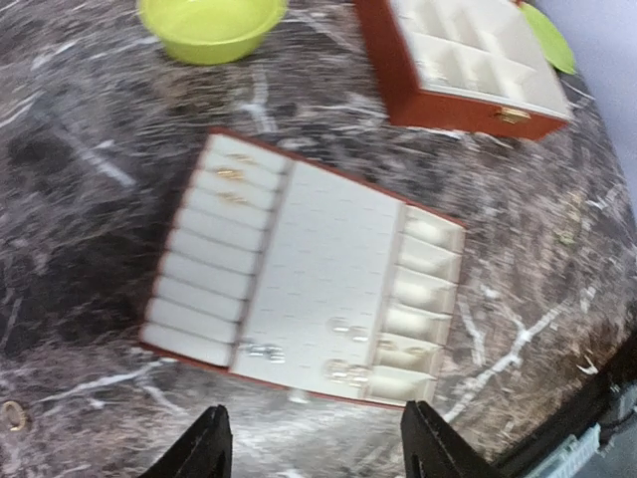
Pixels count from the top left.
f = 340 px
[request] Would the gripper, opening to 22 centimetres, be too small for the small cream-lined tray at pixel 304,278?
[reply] no
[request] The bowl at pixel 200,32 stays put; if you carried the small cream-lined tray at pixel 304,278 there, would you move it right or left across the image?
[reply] left
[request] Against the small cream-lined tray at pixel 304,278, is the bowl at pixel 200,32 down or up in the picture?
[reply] up
